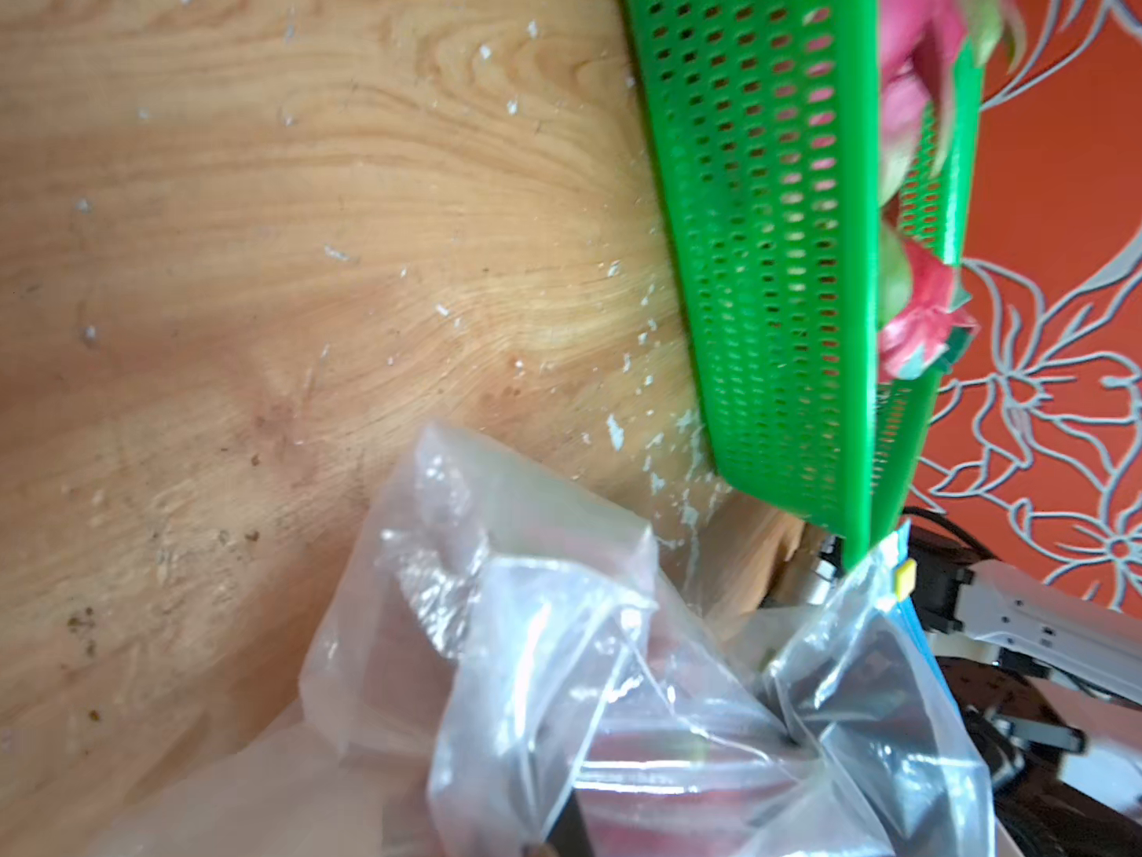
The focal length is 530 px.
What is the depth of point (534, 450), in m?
0.223
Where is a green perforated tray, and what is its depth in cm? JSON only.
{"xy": [762, 76], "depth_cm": 19.5}
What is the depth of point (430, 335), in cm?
17.5
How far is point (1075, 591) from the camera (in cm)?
79.4
